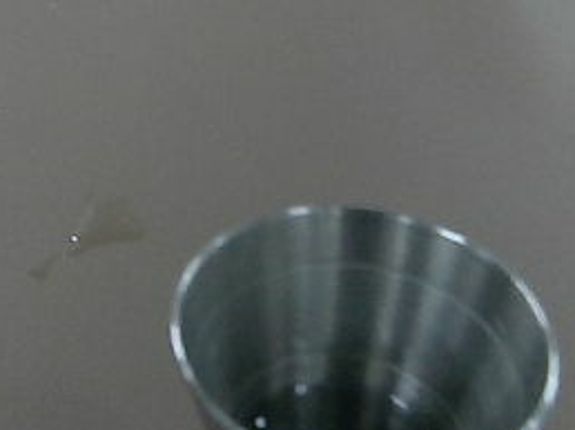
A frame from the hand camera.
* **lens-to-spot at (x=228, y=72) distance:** 41.7 cm.
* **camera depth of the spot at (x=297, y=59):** 43.0 cm.
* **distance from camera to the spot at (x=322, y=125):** 38.8 cm.
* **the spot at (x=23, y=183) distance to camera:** 34.8 cm.
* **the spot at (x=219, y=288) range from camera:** 14.1 cm.
